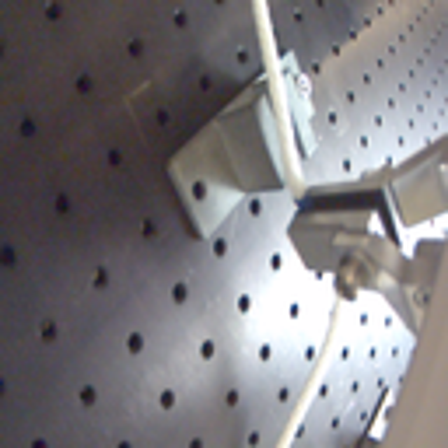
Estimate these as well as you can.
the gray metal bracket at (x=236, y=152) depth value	15.6cm
